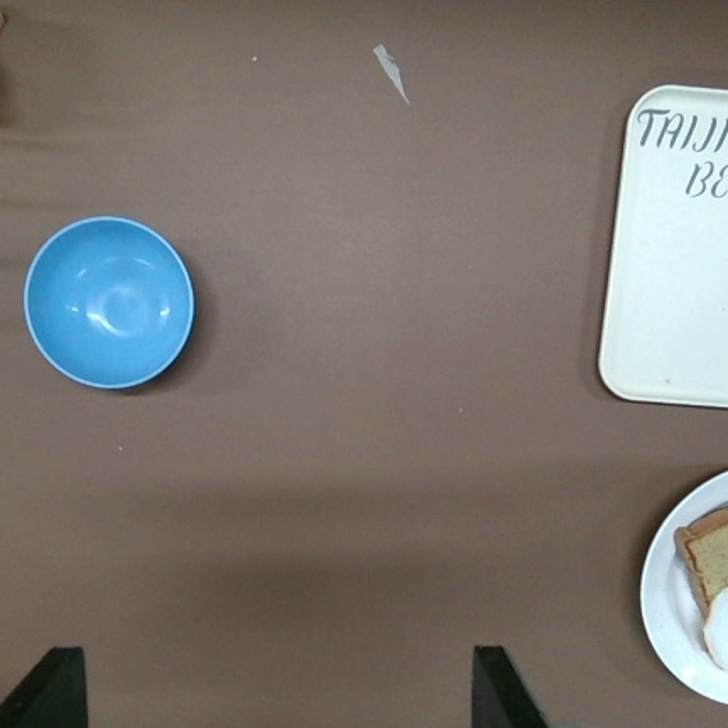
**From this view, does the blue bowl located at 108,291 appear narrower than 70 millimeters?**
no

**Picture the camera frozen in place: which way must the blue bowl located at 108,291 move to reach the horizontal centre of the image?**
right

